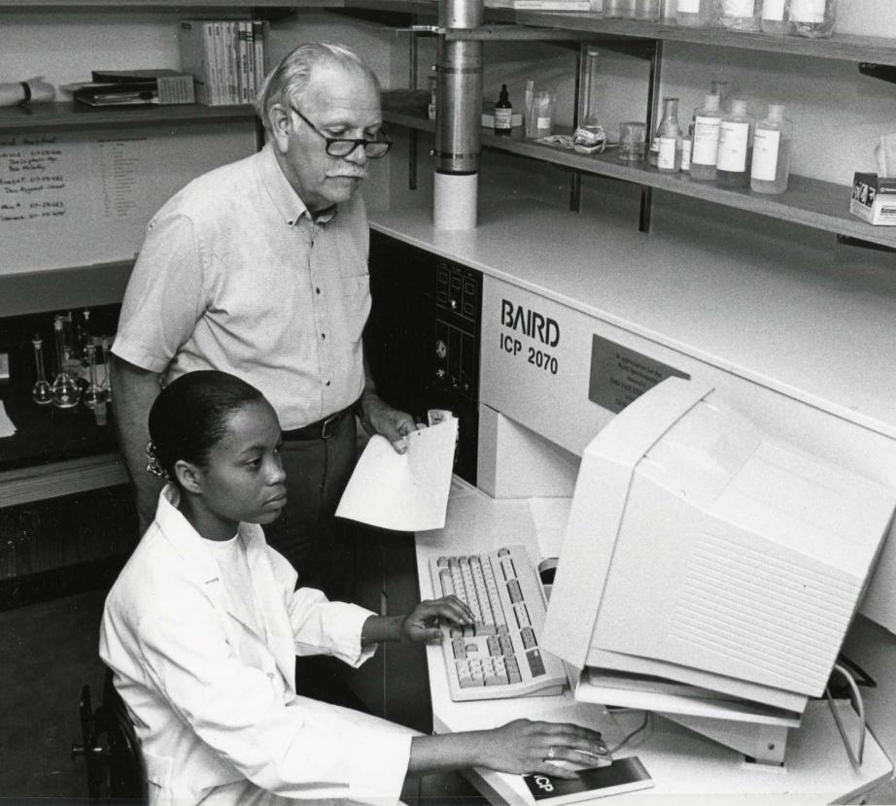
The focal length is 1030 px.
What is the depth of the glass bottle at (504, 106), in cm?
247.9
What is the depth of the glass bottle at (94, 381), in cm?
292.8
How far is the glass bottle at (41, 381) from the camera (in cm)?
290.8
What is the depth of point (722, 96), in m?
2.129
